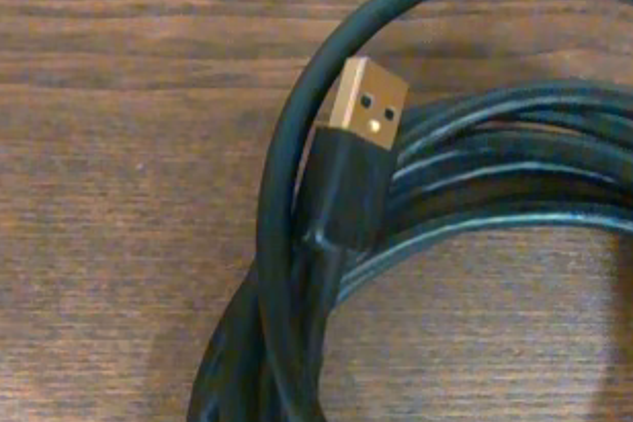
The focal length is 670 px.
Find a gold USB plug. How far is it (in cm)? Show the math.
Pixel: (369, 89)
Edge pixels: (358, 135), (381, 66)
Apparent span = sqrt((381 - 358)^2 + (135 - 66)^2) = 73 px
Actual span: about 1.2 cm
Distance = focal length * actual span / apparent span = 670 * 1.2 / 73 = 11.0 cm
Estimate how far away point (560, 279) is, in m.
0.146
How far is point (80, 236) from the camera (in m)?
0.135
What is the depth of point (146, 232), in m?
0.136
